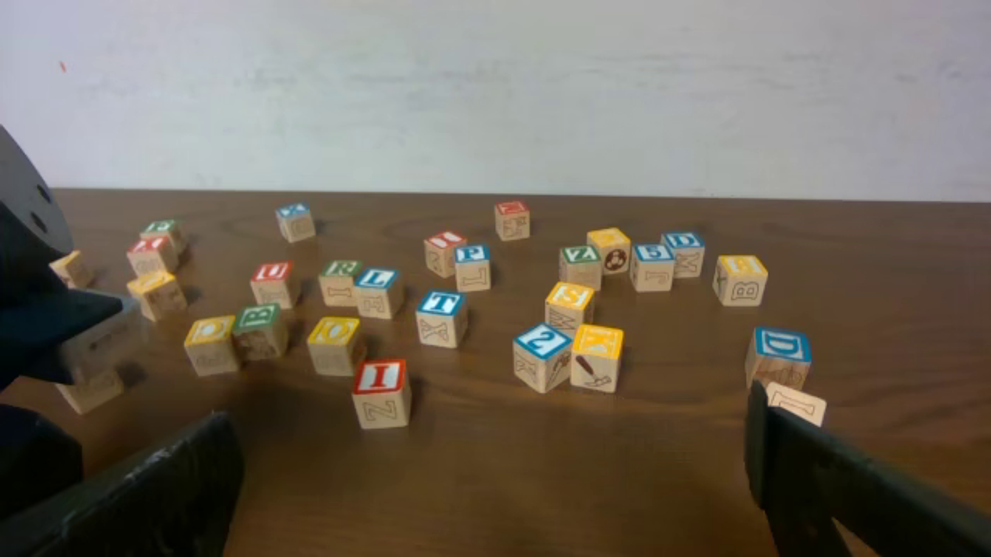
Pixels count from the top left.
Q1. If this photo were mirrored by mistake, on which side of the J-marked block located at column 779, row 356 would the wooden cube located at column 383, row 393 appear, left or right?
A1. Right.

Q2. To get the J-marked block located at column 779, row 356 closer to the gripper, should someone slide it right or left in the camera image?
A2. Left.

